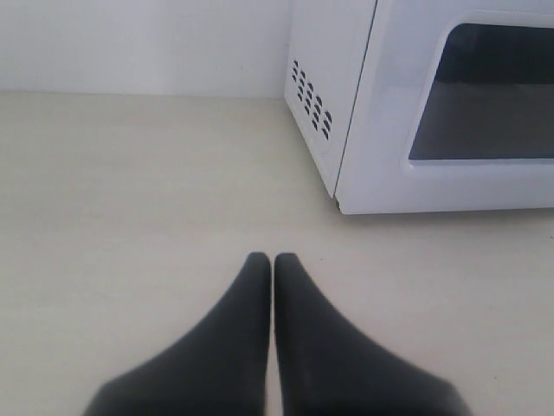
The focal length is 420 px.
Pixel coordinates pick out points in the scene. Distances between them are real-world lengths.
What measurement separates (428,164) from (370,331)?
17.0cm

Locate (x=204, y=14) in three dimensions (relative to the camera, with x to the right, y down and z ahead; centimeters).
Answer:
(-9.6, -23.7, 58.3)

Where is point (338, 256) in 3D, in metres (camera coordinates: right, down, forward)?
(0.057, 0.062, 0.391)

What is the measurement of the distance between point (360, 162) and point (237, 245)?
0.445 ft

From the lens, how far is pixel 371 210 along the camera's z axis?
42.1 centimetres

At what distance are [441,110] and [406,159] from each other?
0.051 metres

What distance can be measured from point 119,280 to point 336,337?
1.025 feet

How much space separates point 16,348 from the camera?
0.291 metres

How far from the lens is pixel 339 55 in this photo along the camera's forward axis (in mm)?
407

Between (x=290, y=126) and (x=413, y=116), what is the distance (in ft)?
0.850

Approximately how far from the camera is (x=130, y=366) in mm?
288

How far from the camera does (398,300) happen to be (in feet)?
1.163

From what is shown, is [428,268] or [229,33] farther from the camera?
[229,33]

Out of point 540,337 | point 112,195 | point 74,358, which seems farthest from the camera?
point 112,195

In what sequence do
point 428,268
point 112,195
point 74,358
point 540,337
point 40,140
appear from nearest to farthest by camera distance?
1. point 74,358
2. point 540,337
3. point 428,268
4. point 112,195
5. point 40,140

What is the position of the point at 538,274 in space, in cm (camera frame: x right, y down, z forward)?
(24.2, 7.8, 39.5)

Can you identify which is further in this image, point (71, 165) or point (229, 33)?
point (229, 33)

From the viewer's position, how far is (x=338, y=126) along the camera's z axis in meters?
0.418

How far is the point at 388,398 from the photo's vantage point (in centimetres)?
5.1

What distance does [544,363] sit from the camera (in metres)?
0.315

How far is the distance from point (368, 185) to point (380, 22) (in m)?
0.147

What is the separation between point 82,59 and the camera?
1.970ft
